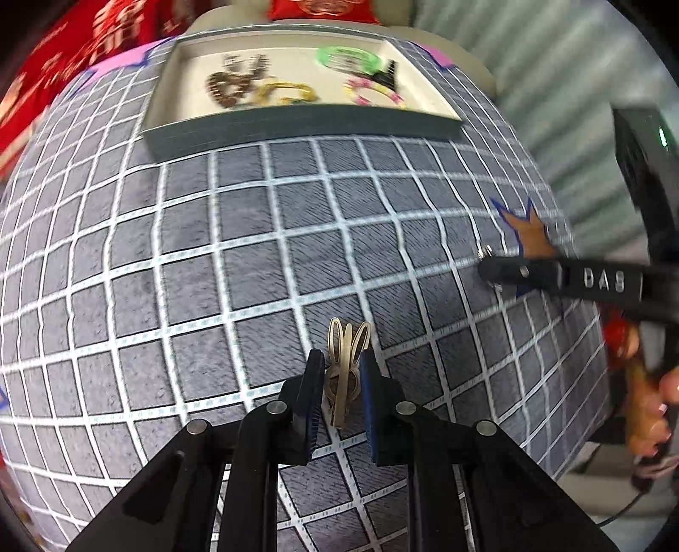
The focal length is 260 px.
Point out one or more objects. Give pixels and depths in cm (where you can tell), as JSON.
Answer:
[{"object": "pale cushion", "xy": [467, 59]}, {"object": "gold rabbit-shaped hair clip", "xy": [344, 370], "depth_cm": 12.7}, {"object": "jewelry tray", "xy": [296, 123], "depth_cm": 17.0}]

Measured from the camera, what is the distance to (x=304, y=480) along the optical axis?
126 mm

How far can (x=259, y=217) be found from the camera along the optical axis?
0.160 metres

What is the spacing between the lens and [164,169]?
14.9cm

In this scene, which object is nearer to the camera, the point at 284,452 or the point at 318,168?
the point at 284,452

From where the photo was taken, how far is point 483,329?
0.618 feet

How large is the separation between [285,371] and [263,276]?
5.7 centimetres

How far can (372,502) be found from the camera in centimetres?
13.1

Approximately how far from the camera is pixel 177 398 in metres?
0.119

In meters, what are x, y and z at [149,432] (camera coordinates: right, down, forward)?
(-0.115, 0.084, 0.107)

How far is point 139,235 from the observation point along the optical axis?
0.438ft

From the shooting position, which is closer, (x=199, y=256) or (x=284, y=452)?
(x=284, y=452)

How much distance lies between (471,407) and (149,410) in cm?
22.1

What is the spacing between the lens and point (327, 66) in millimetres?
223

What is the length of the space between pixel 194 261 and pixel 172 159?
9.4 cm

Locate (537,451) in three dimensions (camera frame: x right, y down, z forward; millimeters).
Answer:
(204, 169, 178)

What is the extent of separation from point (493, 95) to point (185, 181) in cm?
99.4

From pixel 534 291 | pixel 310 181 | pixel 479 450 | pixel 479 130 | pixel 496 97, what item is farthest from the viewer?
pixel 496 97
